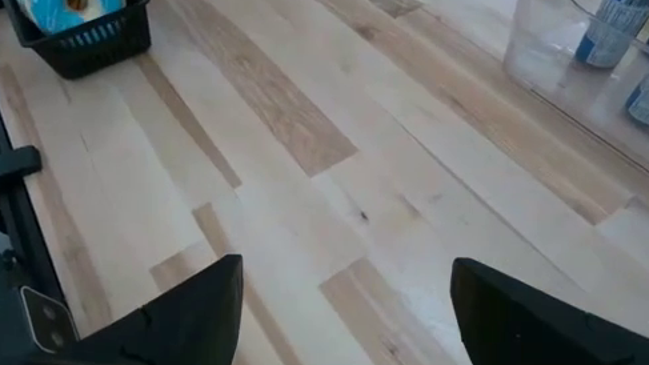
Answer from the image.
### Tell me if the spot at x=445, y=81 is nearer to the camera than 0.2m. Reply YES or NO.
NO

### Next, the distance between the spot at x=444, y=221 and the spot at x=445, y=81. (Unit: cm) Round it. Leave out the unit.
14

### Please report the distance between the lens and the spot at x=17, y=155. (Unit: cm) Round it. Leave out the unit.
34

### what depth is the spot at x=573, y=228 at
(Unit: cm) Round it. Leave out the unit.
30

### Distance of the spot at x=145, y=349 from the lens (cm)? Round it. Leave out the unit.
6

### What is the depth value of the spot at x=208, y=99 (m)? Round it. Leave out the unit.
0.38

